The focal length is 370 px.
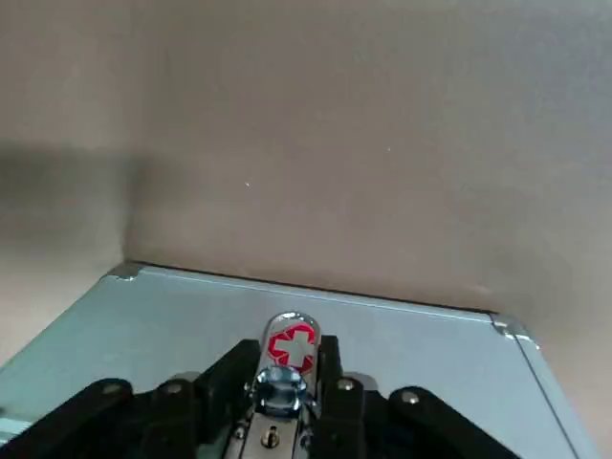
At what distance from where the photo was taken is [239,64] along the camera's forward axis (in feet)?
0.57

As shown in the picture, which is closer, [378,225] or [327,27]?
[327,27]

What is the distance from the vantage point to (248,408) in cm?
12.5

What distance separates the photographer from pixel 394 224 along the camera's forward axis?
0.653 ft

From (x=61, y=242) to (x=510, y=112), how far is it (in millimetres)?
265

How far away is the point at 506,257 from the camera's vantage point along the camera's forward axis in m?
0.20

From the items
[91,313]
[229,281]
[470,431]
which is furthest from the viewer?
[229,281]

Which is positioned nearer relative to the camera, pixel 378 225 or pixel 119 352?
pixel 119 352

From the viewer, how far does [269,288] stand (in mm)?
214

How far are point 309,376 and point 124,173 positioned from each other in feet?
0.49

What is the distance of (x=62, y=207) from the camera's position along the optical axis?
0.731ft

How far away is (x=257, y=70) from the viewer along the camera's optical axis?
17.3 centimetres

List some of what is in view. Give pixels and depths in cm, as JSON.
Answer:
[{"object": "small clasp", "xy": [290, 349], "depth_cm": 16.5}]

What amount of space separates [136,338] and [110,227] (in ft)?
0.28

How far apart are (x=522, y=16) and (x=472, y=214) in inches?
3.49

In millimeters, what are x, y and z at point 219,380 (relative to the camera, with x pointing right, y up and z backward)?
(-27, -44, -113)

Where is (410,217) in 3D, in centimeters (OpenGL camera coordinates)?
(5.4, 0.9, -19.6)

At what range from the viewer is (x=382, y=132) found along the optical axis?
0.585 ft
